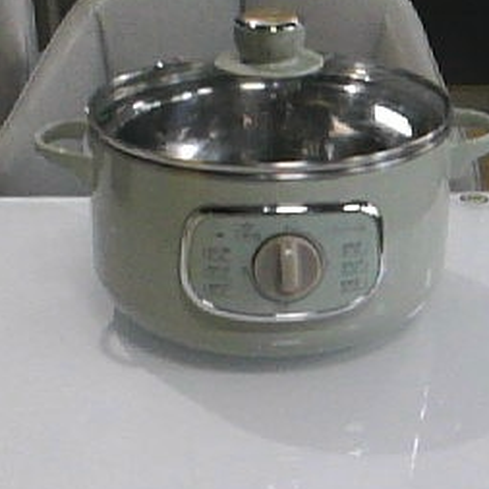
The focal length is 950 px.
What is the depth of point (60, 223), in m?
0.811
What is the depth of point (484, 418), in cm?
56.6
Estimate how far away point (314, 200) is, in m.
0.540
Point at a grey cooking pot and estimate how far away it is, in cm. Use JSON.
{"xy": [269, 178], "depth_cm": 53.3}
